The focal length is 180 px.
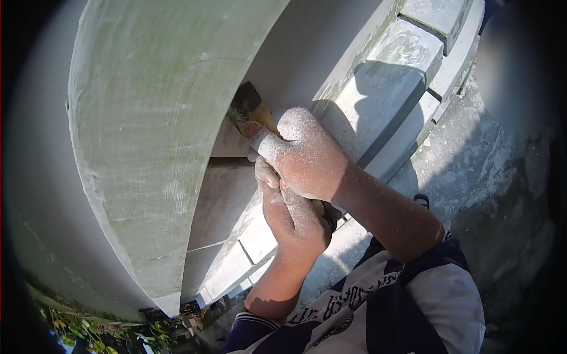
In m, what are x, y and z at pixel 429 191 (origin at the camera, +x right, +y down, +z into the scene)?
(0.944, 0.083, 0.889)

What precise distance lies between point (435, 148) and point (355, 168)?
1.13 m

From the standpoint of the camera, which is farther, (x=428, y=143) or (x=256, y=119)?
(x=428, y=143)

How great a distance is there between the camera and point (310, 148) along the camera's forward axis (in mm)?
142

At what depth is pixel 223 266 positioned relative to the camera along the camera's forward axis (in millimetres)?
561

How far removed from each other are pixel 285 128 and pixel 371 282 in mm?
377

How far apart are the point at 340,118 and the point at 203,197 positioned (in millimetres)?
234

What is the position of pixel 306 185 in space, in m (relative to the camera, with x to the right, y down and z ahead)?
(0.019, 0.006, 0.147)

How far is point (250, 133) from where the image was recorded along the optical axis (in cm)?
16.3

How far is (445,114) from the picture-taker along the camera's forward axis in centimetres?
78.6

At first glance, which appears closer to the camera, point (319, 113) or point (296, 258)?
point (296, 258)

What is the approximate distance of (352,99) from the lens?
234 millimetres

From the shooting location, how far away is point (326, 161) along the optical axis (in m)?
0.14

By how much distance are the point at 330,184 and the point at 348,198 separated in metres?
0.03

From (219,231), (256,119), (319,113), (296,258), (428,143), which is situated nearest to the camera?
(256,119)

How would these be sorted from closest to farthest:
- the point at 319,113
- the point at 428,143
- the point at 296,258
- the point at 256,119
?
the point at 256,119
the point at 296,258
the point at 319,113
the point at 428,143

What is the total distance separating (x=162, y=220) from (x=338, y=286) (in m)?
0.39

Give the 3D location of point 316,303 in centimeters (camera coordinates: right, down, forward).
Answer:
(6.5, 24.9, 29.5)

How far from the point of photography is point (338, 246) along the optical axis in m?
1.35

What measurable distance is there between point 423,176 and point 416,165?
0.09 m

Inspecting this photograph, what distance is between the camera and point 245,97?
15.8 centimetres

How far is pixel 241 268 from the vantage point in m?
0.47

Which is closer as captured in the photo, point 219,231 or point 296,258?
point 296,258
